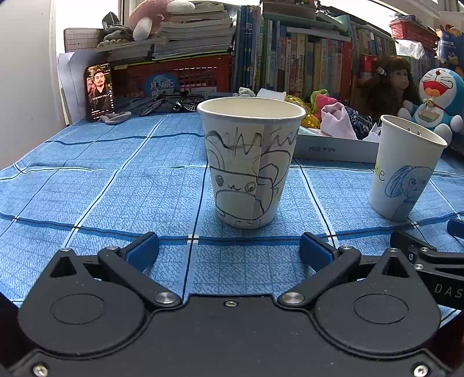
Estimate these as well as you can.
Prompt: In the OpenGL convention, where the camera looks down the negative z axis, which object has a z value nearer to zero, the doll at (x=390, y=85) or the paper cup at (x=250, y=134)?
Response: The paper cup

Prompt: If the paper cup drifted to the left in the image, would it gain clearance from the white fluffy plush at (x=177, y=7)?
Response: No

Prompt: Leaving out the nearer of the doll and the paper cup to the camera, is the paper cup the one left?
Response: No

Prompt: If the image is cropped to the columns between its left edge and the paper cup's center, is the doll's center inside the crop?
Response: No

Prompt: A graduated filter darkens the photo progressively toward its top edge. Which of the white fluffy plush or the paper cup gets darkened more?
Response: The white fluffy plush

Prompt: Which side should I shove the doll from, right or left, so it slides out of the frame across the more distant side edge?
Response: Right

